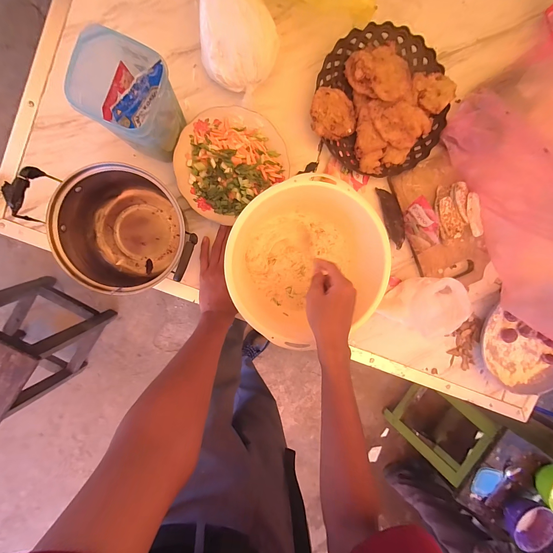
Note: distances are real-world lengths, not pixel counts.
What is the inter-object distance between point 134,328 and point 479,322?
50.97 inches

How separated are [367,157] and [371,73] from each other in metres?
0.120

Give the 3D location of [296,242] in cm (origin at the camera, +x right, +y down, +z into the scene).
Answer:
(3.5, -6.1, 48.7)

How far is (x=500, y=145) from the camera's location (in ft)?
1.480

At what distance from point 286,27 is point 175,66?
19.4cm

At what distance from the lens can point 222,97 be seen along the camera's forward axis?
18.47 inches

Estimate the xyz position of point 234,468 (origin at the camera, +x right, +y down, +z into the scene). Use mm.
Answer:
(-70, 317, 450)

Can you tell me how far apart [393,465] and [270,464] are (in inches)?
48.23

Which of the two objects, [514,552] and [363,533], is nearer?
[363,533]

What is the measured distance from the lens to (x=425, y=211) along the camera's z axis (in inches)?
17.33

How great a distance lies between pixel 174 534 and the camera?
1.172ft

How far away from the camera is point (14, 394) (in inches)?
29.19

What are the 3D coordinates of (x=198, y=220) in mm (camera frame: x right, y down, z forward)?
(-136, -98, 477)

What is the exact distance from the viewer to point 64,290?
1222 mm

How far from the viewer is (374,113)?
1.471 ft

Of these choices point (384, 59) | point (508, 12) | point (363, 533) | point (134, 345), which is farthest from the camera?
point (134, 345)

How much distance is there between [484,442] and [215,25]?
55.44 inches

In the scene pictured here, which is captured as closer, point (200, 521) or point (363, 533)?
point (363, 533)

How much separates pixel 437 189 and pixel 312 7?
368mm

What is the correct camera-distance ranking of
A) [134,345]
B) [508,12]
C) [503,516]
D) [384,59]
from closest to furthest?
[384,59] < [508,12] < [503,516] < [134,345]

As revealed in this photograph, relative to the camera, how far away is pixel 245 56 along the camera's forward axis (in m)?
0.393

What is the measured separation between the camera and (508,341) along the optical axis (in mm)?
543

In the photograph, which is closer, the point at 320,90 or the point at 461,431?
the point at 320,90
